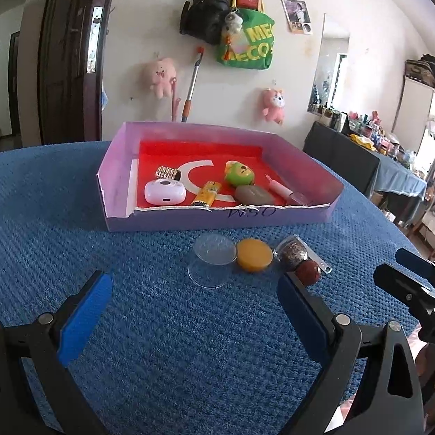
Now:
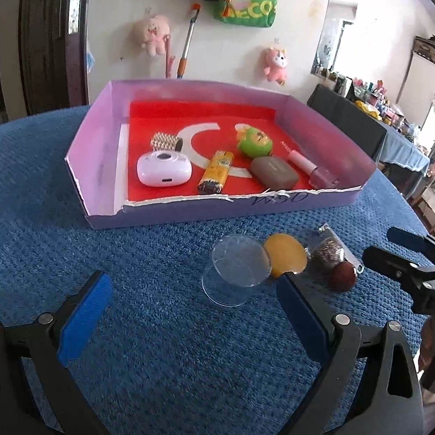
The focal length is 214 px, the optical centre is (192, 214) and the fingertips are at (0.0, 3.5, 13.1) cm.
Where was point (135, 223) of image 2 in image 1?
[140, 229]
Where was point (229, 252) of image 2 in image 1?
[207, 244]
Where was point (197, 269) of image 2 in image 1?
[185, 261]
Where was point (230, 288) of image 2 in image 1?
[208, 274]
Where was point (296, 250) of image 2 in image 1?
[263, 249]
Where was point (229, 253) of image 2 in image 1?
[206, 244]
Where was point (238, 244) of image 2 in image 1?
[215, 241]
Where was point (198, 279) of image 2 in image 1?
[185, 268]
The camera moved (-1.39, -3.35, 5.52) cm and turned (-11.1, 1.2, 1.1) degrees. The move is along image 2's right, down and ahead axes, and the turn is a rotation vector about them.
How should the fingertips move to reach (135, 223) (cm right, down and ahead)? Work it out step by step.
In image 1: (140, 229)
Lens distortion: small
Corrected for the turn = (140, 229) rotated by (11.1, -1.2, -1.1) degrees = (135, 188)
Shift in y = 188 - 223 = -35 px
Pixels from centre = 188 - 214 = -26 px
Depth = (focal length * move down - pixels from centre * move ahead) / shift = (214 * (-3.35) - (-26) * 5.52) / (-35) = (-716.9 - (-143.52)) / (-35) = -573.38 / (-35) = 16.4 cm
Right of the camera ~ -4.5 cm
Down from the camera ~ 0.8 cm
Offset = (right, down, depth) - fingertips = (-4.5, 0.8, 16.4) - (0.0, 3.5, 13.1) = (-4.5, -2.7, 3.3) cm
Would the fingertips close on that exact spot? no
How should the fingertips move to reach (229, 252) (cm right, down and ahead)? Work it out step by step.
In image 1: (207, 244)
Lens distortion: small
Corrected for the turn = (207, 244) rotated by (11.1, -1.2, -1.1) degrees = (203, 202)
Shift in y = 202 - 252 = -50 px
Pixels from centre = 202 - 214 = -12 px
Depth = (focal length * move down - pixels from centre * move ahead) / shift = (214 * (-3.35) - (-12) * 5.52) / (-50) = (-716.9 - (-66.24)) / (-50) = -650.66 / (-50) = 13.0 cm
Right of the camera = (x - centre x) * depth / focal length = (229 - 192) * 13.0 / 214 = 2.2 cm
Down from the camera = (y - centre y) * depth / focal length = (252 - 214) * 13.0 / 214 = 2.3 cm
Offset = (right, down, depth) - fingertips = (2.2, 2.3, 13.0) - (0.0, 3.5, 13.1) = (2.2, -1.2, -0.1) cm
Would the fingertips close on that exact spot? maybe
